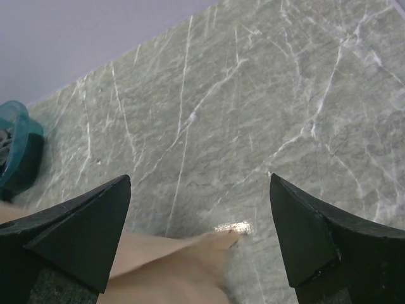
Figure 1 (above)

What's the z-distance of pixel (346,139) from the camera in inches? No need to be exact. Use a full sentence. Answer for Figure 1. Pixel (346,139) is at a depth of 14 inches.
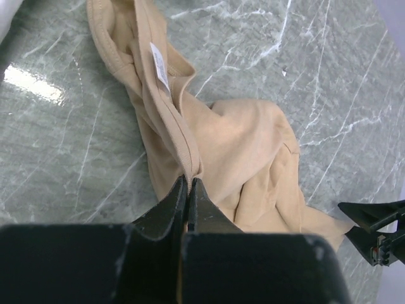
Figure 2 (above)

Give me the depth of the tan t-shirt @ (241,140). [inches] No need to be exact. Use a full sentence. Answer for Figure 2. Along the camera's viewing axis, the tan t-shirt @ (241,140) is 11 inches out.
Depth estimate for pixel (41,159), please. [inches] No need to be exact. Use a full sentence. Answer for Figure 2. Seen from the camera, pixel (41,159) lies at a depth of 8 inches.
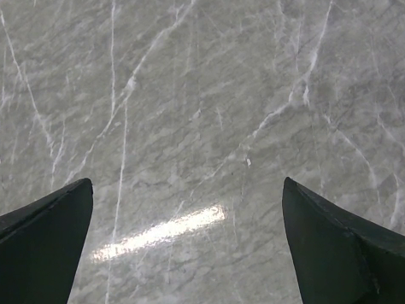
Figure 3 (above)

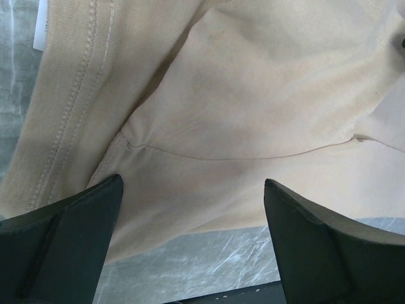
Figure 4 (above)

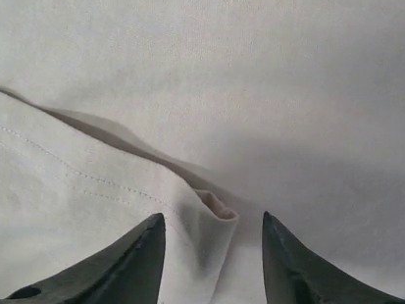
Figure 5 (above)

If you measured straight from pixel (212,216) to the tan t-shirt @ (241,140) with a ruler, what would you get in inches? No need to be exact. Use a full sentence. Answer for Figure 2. Pixel (212,216) and the tan t-shirt @ (241,140) sit about 8 inches from each other.
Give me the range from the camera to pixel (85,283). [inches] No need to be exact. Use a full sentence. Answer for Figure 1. The camera sees pixel (85,283) at a depth of 4 inches.
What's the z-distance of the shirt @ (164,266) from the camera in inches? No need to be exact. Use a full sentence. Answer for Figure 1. The z-distance from the camera to the shirt @ (164,266) is 14 inches.
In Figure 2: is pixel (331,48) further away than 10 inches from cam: yes
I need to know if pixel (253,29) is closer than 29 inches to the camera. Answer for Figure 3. yes
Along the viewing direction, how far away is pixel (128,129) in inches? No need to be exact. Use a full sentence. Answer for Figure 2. The distance from the camera to pixel (128,129) is 10 inches.
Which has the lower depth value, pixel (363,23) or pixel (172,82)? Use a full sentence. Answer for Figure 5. Depth-wise, of pixel (363,23) and pixel (172,82), the nearer is pixel (363,23).
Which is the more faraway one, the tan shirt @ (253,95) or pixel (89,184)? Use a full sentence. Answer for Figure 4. In terms of distance to the camera, between the tan shirt @ (253,95) and pixel (89,184) the larger belongs to the tan shirt @ (253,95).
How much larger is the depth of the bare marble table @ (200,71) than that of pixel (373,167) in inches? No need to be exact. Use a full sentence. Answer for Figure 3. From the viewpoint, the bare marble table @ (200,71) is farther than pixel (373,167) by approximately 3 inches.
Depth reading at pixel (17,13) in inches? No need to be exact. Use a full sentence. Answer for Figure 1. Pixel (17,13) is at a depth of 20 inches.
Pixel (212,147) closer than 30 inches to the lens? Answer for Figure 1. yes
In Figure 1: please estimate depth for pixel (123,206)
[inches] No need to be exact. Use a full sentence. The z-distance from the camera to pixel (123,206) is 5 inches.
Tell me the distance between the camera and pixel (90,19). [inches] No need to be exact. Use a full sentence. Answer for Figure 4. The camera sees pixel (90,19) at a depth of 4 inches.
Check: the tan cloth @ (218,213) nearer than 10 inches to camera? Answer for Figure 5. yes
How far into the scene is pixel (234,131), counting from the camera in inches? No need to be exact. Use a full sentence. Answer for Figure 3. The distance between the camera and pixel (234,131) comes out to 15 inches.
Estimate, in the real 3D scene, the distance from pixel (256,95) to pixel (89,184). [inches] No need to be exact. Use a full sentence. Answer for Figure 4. From pixel (256,95) to pixel (89,184) it is 5 inches.
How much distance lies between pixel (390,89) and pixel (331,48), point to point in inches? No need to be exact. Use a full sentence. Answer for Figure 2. Pixel (331,48) lies at a distance from pixel (390,89) of about 11 inches.
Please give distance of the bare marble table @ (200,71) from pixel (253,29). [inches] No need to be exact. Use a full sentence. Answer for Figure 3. The Euclidean distance from the bare marble table @ (200,71) to pixel (253,29) measures 3 inches.
